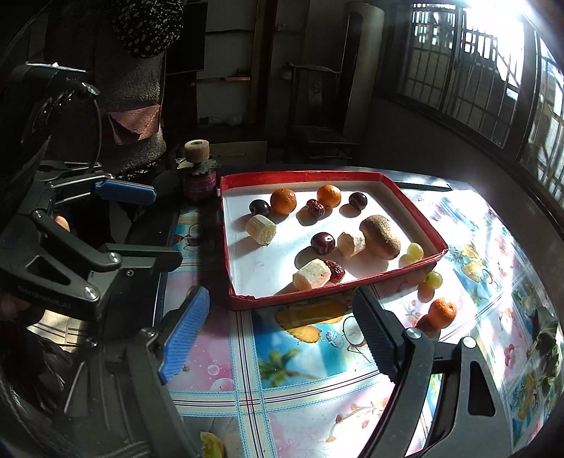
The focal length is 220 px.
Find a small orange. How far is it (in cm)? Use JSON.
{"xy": [282, 199], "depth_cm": 27.9}
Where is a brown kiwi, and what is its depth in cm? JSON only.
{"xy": [382, 243], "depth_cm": 23.4}
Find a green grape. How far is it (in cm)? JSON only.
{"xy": [414, 250], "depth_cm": 24.7}
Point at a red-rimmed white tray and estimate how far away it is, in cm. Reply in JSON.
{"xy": [261, 272], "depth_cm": 22.6}
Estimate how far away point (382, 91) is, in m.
1.497
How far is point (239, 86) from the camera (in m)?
1.594
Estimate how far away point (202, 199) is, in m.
0.298
